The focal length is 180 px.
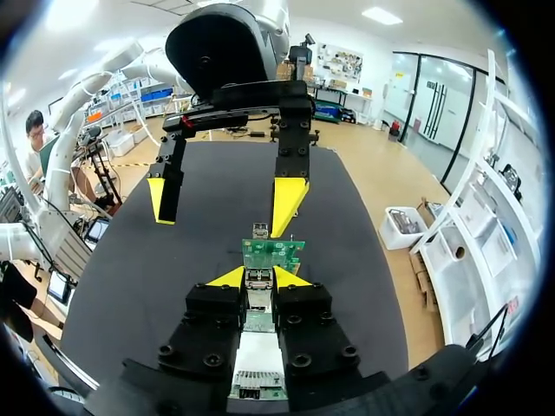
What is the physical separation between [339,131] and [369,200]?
1.91 m

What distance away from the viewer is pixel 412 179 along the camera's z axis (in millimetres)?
1990

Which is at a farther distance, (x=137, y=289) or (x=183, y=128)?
(x=137, y=289)

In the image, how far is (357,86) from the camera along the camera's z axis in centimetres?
317.8

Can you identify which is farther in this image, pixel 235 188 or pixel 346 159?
pixel 346 159

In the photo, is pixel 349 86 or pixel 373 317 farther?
pixel 349 86

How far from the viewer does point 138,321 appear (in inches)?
8.05

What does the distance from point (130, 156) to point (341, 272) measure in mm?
2999

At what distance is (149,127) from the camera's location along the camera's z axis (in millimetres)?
3020

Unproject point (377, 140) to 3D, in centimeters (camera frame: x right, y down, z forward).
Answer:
(213.2, -116.6, 289.2)

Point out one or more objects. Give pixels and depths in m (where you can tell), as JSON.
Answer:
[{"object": "green board", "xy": [275, 253], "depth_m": 0.198}, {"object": "small silver optical module", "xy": [257, 279]}]

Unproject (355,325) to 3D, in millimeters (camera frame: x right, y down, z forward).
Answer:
(150, 206, 226)

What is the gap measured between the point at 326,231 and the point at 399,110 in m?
4.61

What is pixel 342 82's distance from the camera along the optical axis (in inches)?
125.07

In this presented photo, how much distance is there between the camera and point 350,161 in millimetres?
2154

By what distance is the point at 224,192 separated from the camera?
46.3cm

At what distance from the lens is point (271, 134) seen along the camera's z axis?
2.56 m

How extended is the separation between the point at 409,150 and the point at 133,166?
488.2cm
